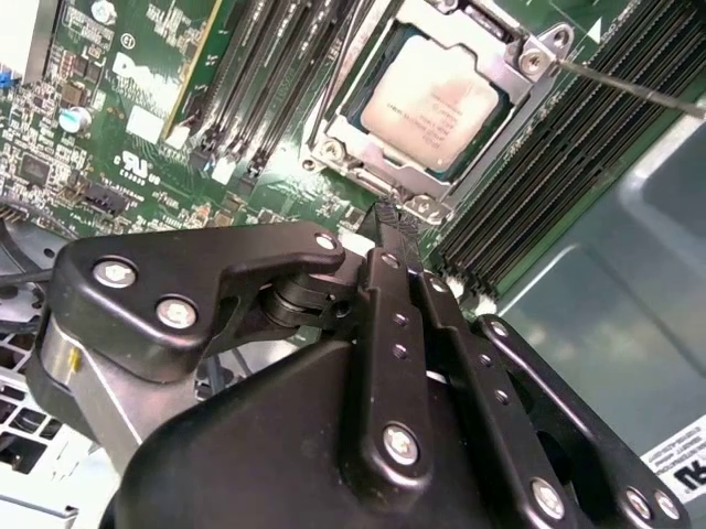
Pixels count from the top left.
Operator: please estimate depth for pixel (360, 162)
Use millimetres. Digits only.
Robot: 184
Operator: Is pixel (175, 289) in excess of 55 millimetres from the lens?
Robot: yes
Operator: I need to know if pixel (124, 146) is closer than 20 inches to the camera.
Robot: yes
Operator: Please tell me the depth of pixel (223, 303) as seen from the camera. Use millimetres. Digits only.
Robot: 96
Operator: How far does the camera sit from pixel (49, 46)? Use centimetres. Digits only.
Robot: 16.5
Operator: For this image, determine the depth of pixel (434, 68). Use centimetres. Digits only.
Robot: 16.2
